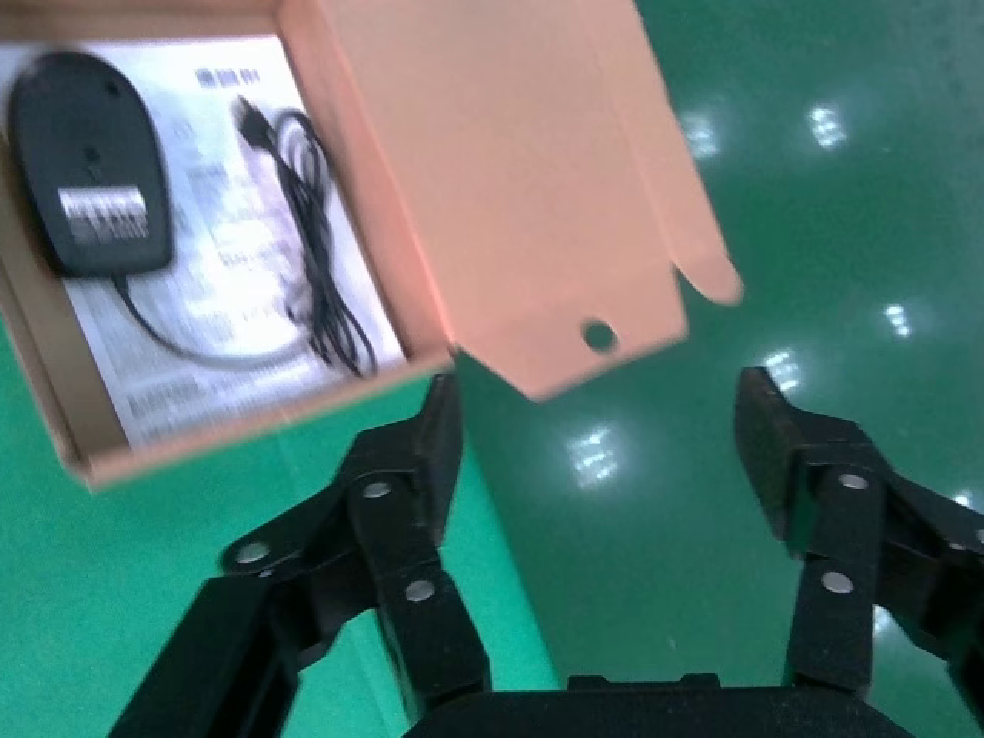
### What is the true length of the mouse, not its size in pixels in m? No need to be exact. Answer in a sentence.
Tip to tip, the mouse measures about 0.12 m.

